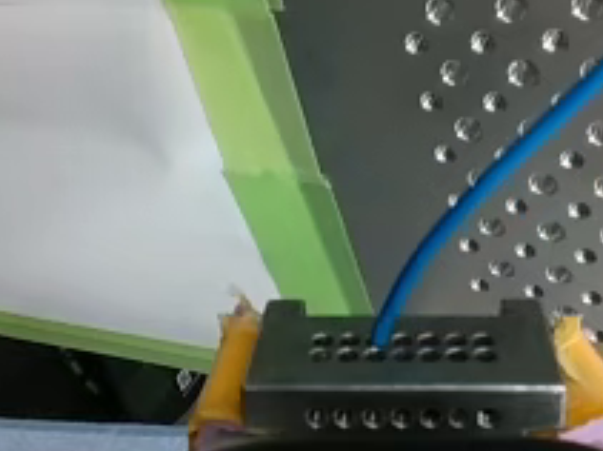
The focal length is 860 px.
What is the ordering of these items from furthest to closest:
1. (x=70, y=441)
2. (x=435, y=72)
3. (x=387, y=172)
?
1. (x=70, y=441)
2. (x=387, y=172)
3. (x=435, y=72)

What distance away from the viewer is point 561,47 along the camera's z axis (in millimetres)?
223

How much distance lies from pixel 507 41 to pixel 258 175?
11.7 centimetres

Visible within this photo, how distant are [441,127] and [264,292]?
0.458 ft

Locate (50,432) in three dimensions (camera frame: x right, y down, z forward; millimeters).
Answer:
(-131, 109, 468)

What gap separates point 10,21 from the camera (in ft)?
1.07

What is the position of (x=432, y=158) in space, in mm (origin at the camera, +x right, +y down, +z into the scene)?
(42, -21, 271)

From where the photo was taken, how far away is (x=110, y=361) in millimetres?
948

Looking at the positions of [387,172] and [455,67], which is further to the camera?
[387,172]

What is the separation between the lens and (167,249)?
0.38 metres

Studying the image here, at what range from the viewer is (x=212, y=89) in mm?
294

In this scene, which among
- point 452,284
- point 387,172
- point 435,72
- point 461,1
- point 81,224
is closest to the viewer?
point 461,1

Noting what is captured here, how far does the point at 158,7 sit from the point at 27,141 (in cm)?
12.6

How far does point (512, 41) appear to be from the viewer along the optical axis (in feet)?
0.75

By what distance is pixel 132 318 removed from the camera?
450 mm

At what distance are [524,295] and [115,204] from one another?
17.8 centimetres

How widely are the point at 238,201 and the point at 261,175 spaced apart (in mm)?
22

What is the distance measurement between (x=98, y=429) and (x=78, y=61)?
0.712ft

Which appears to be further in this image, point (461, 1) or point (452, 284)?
point (452, 284)

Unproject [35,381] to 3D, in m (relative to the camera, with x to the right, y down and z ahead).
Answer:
(-0.254, 0.150, 0.862)

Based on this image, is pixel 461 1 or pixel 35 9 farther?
pixel 35 9

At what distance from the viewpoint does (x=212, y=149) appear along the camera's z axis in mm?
317

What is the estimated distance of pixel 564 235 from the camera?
0.27 m
